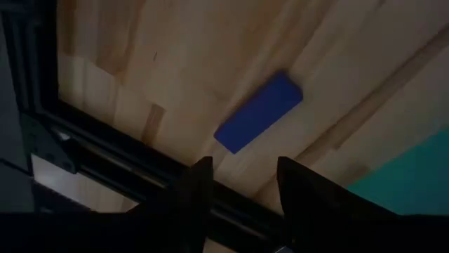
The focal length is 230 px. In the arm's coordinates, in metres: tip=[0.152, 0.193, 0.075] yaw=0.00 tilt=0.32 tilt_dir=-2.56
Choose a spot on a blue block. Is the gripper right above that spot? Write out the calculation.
Blue block: pixel (276, 98)
Where the gripper would land: (264, 112)
Gap right in the image: about 0.007 m
Gap up in the image: about 0.011 m
Image right, in the arm's axes = (cos(yaw), sin(yaw)) = (cos(0.00), sin(0.00)) = (1.000, 0.000)
Image up, in the arm's axes = (-sin(yaw), cos(yaw)) = (0.000, 1.000)
Move = gap right * image right + gap up * image up = 0.007 * (1.000, 0.000) + 0.011 * (0.000, 1.000) = (0.007, 0.011) m
Goal = tip + move = (0.152, 0.193) + (0.007, 0.011) = (0.159, 0.204) m
Distance to move = sqrt(0.007^2 + 0.011^2) = 0.013 m
Lined up (within 0.02 m)? 0.013 < 0.02, so yes
